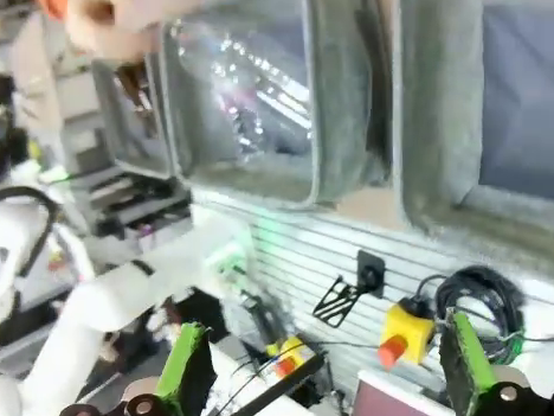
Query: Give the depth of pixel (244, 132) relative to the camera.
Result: 0.585 m
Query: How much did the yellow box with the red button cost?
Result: I can't tell its price from the photo.
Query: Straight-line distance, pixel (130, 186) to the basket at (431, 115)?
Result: 1.914 m
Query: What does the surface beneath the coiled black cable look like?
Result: It is a white surface with thin parallel lines or grooves running across it.
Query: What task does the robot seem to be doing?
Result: It seems to be picking or sorting items from grey bins, though the photo doesn't show for certain which.
